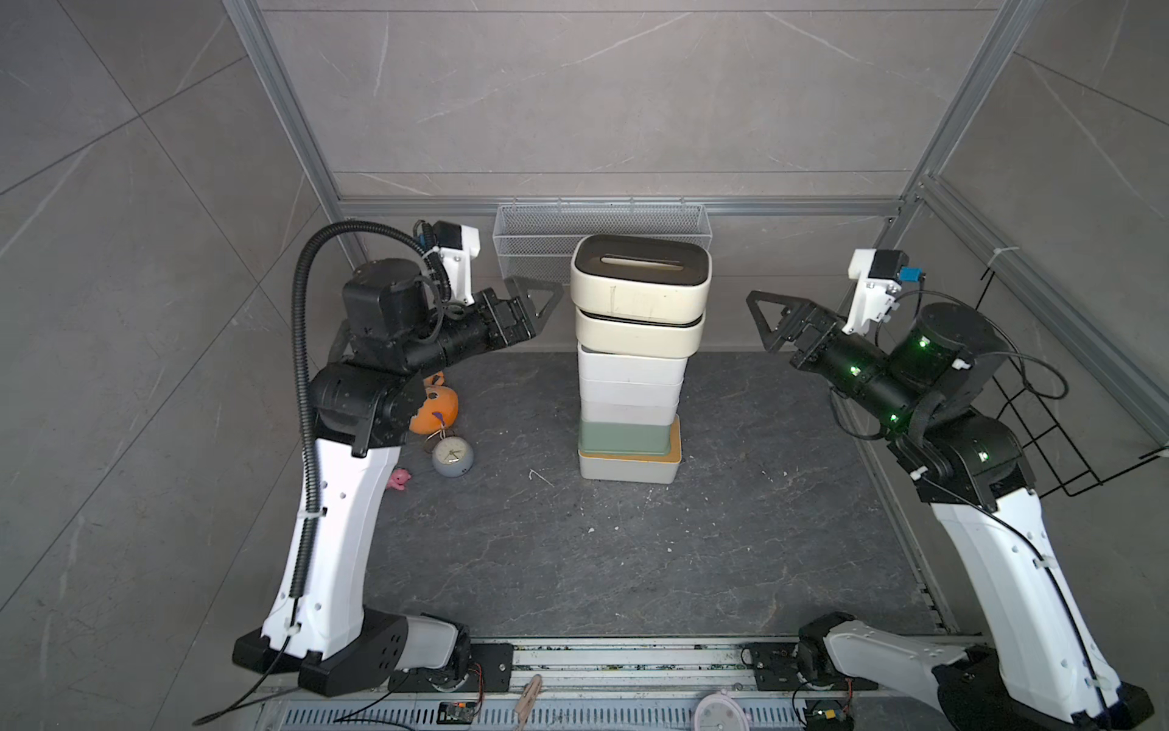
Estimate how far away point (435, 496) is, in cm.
95.8
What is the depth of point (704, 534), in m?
0.905
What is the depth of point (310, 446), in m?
0.367
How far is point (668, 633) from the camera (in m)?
0.790
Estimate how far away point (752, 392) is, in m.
1.148
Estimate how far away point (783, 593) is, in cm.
83.7
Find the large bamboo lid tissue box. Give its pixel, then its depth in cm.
(639, 468), 96.1 cm
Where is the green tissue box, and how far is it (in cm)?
(595, 437), 88.5 cm
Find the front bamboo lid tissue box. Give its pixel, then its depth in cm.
(596, 393), 78.1 cm
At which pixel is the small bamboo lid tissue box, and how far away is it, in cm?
(608, 412), 82.7 cm
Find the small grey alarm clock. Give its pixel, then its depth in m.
(452, 455), 0.969 m
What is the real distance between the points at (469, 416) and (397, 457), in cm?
70.1
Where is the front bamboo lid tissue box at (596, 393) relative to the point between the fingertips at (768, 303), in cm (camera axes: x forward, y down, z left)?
22.6, 11.6, 21.4
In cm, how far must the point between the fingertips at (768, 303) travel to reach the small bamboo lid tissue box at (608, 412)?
36.6
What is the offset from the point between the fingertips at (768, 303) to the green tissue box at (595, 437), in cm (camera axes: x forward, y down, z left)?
33.1, 20.3, 21.6
